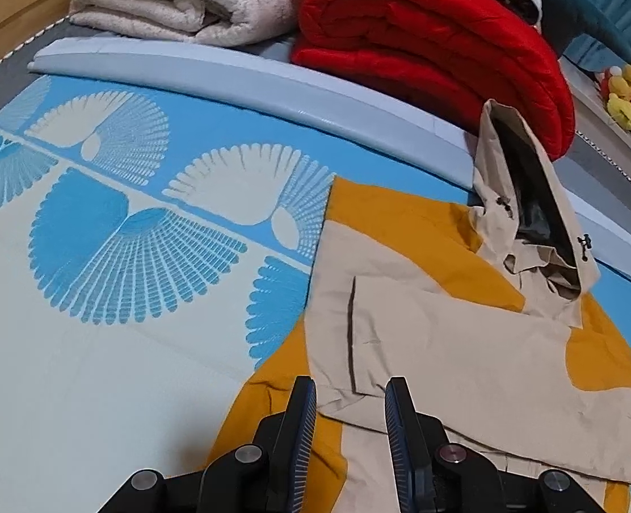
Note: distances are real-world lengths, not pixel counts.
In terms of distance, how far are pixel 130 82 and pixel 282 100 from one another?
264 mm

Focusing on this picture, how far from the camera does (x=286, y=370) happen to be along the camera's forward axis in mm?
287

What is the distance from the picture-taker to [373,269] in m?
0.358

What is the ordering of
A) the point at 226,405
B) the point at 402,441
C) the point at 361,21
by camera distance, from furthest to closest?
the point at 361,21 → the point at 226,405 → the point at 402,441

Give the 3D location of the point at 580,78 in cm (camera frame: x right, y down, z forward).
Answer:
(105.4, -79.1, 99.7)

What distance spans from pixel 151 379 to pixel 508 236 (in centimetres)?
44.6

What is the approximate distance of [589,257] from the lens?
1.329 feet

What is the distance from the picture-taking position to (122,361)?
0.270 meters

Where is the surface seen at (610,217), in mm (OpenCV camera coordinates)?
(771, -133, 681)

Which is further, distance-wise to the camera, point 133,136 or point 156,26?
point 156,26

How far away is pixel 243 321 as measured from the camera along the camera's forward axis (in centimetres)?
31.9

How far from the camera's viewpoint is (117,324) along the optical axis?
0.285 meters

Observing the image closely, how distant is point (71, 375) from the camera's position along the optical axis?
0.814ft

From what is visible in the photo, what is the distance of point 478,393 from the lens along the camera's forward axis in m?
0.326

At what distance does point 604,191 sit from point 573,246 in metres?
0.603

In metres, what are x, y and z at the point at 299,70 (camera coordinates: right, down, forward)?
(-0.033, -0.306, 0.517)

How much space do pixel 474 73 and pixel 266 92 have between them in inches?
13.63

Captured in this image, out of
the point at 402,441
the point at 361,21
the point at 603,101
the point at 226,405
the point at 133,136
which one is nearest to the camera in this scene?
the point at 402,441

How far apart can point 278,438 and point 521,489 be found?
6.4cm

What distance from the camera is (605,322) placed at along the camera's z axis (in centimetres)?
44.5

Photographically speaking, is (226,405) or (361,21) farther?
(361,21)

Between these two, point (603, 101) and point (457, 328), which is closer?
point (457, 328)

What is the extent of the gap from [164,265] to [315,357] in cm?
17.5
